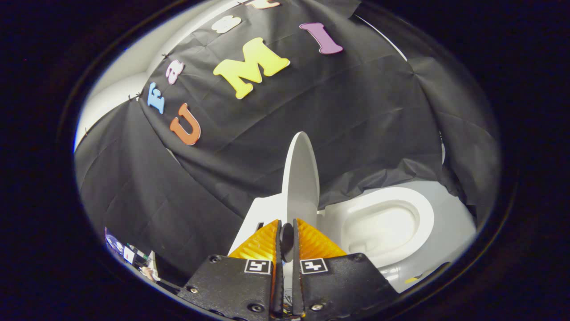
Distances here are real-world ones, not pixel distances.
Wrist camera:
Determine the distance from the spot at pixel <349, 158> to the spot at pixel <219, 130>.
100.5 centimeters
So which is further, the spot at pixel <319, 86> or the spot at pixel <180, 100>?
the spot at pixel <180, 100>
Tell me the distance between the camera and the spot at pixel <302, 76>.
69.5 centimeters
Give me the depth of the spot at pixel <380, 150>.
92.4 centimeters
